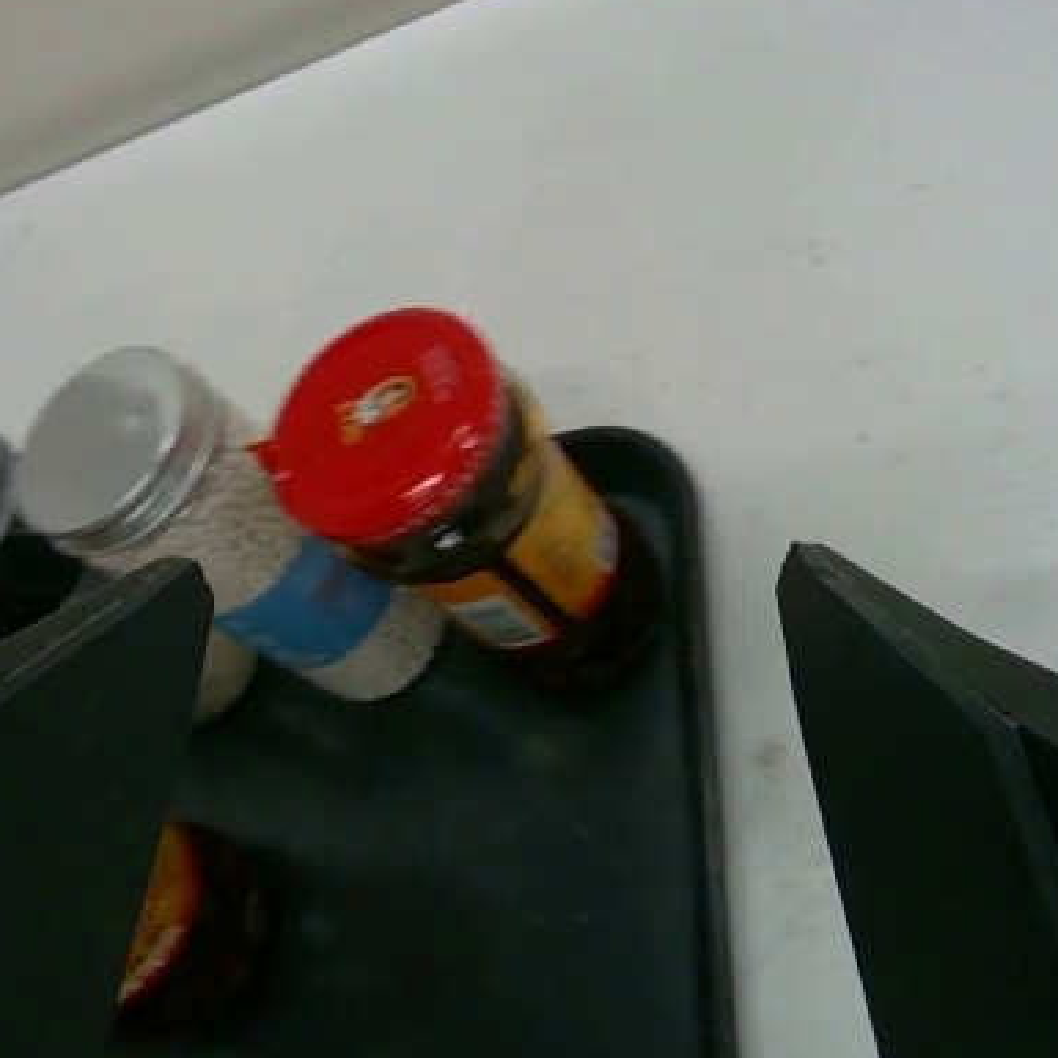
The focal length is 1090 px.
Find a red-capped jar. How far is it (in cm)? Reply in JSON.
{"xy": [408, 452], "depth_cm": 25.6}
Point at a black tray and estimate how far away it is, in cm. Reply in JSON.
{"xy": [496, 853], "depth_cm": 34.0}
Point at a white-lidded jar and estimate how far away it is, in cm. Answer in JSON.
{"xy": [141, 474], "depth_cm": 27.3}
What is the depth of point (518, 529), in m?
0.278
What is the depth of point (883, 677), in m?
0.106
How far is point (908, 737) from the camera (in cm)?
10.0
